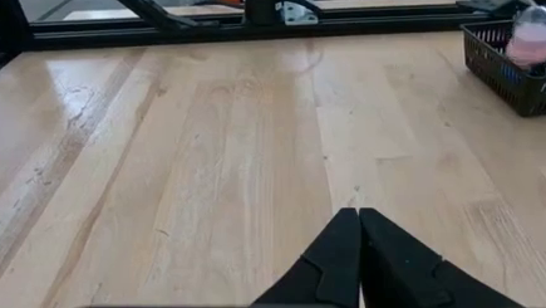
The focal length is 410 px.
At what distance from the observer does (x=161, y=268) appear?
293 millimetres

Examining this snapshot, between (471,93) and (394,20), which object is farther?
(394,20)

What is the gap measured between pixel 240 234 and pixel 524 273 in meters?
0.202

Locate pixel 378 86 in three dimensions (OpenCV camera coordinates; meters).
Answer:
(0.129, -0.083, 0.486)

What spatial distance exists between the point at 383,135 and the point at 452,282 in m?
0.351

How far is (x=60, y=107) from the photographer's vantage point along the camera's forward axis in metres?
0.501

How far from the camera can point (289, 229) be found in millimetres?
311

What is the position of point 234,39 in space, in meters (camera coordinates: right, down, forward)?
(-0.058, -0.176, 0.634)

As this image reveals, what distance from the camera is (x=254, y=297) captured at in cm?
26.8

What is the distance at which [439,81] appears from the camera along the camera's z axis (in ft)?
1.597

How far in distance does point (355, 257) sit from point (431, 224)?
253 mm

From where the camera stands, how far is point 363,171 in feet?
1.176

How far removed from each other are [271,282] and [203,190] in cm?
11.4

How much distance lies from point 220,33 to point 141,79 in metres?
0.150

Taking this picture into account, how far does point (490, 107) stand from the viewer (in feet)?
1.400

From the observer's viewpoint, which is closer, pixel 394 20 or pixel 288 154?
pixel 288 154

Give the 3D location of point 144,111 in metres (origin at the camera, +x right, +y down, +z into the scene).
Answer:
(-0.143, -0.048, 0.478)

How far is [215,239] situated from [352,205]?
11.0 centimetres

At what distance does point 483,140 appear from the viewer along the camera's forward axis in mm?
381

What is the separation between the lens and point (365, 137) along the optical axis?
0.400 meters

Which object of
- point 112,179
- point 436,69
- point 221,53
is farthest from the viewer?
point 221,53

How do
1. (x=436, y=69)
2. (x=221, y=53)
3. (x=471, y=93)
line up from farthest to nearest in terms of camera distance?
(x=221, y=53)
(x=436, y=69)
(x=471, y=93)

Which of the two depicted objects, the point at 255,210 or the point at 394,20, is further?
the point at 394,20
